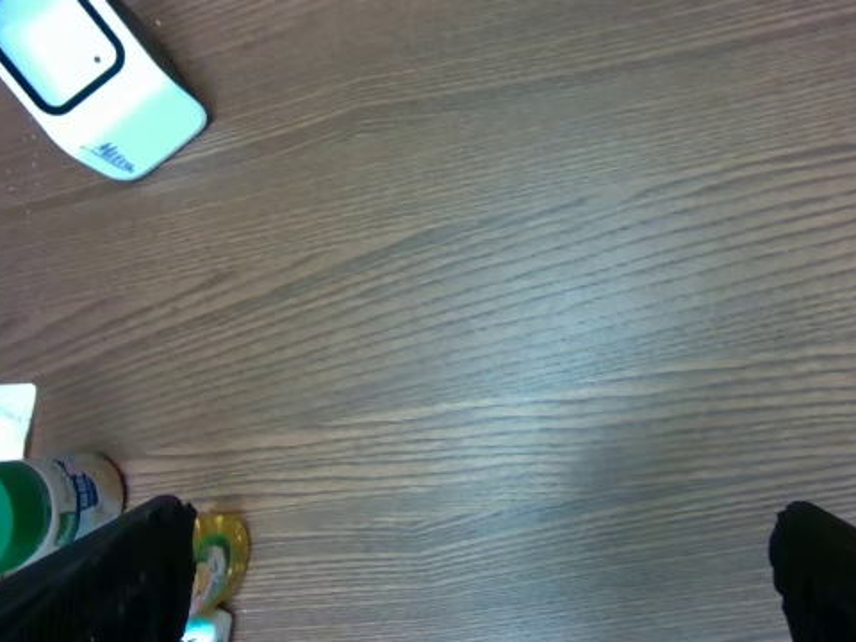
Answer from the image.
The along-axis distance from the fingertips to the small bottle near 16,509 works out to 19 centimeters.
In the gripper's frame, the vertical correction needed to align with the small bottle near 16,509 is 17 centimeters down.
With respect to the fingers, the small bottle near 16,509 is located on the left.
